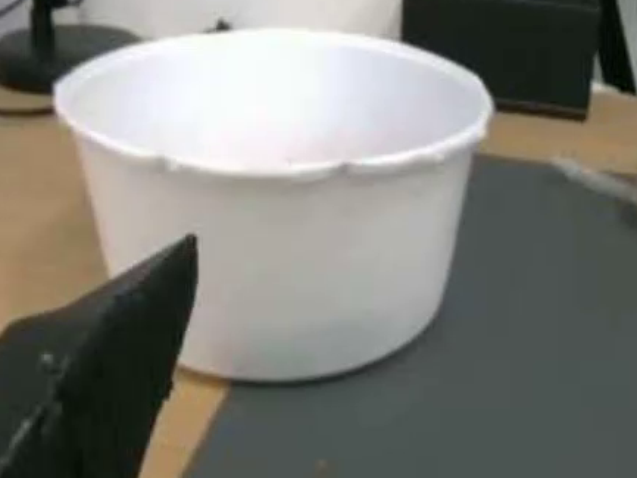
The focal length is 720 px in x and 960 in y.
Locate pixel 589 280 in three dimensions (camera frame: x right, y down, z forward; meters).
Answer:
(0.178, 0.020, 0.449)

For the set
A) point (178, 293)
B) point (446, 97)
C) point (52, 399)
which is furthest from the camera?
point (446, 97)

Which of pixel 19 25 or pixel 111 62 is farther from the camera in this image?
pixel 19 25

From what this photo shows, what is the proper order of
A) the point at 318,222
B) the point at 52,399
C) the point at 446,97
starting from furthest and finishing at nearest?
the point at 446,97 → the point at 318,222 → the point at 52,399

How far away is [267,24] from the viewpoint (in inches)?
35.91

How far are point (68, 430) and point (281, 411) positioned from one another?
0.267 m

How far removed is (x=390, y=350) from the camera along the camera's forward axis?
38.5cm

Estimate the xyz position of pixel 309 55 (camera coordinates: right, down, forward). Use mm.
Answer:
(-4, -96, 507)

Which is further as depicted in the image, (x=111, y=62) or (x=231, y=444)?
(x=111, y=62)

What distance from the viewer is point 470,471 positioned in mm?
317

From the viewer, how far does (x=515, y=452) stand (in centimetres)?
32.4

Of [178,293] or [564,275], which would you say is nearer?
[178,293]

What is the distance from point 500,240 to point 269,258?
8.65 inches

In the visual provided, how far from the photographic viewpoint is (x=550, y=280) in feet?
1.473

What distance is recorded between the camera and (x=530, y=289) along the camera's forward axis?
439 millimetres

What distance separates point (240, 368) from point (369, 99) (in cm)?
18.6

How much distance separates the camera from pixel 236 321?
355mm

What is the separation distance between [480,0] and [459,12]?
0.074 ft

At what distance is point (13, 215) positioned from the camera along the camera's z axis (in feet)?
1.752

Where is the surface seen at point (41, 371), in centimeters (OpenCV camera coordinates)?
(-3.4, 1.2, 9.4)

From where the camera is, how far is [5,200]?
55.6 centimetres

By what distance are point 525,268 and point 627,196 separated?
148mm

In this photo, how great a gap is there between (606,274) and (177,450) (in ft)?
0.941
